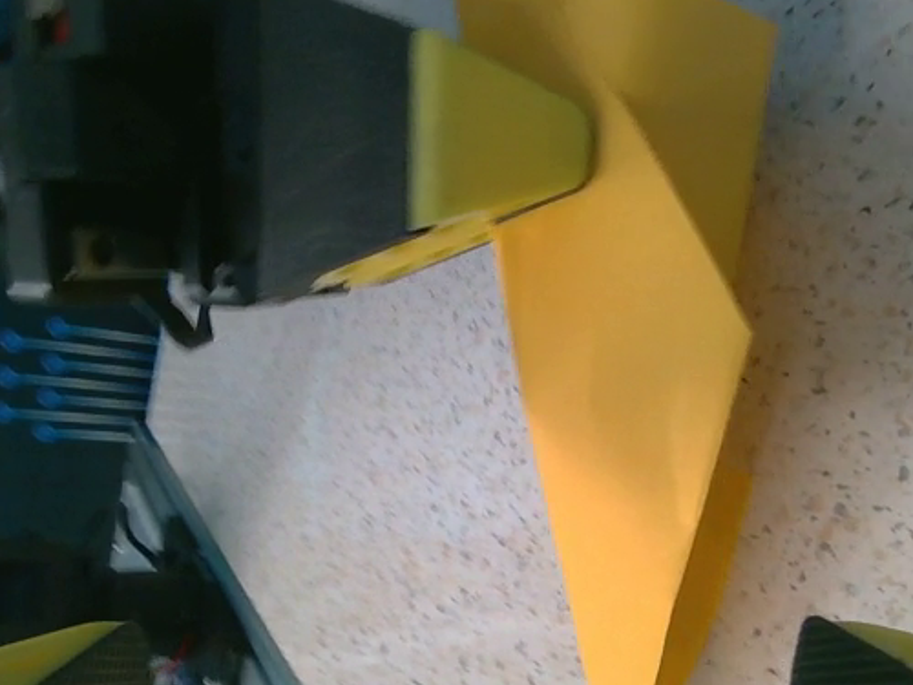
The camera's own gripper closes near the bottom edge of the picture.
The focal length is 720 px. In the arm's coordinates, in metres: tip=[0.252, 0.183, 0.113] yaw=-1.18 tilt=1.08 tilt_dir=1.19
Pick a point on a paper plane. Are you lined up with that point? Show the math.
Paper plane: pixel (643, 369)
Where the gripper would land if lowered vertically: (865, 605)
Error right in the image ≈ -0.015 m
Error up in the image ≈ 0.048 m
Image right, in the arm's axes = (cos(yaw), sin(yaw)) = (cos(-1.18), sin(-1.18)) = (0.381, -0.925)
Image up, in the arm's axes = (-sin(yaw), cos(yaw)) = (0.925, 0.381)
Move = error right · image right + error up · image up = -0.015 · (0.381, -0.925) + 0.048 · (0.925, 0.381) = (0.039, 0.032) m
Goal = tip + move = (0.252, 0.183) + (0.039, 0.032) = (0.291, 0.215) m
Length of the move = √(0.039² + 0.032²) = 0.050 m
Lined up (within 0.02 m)? 0.050 ≥ 0.02, so no
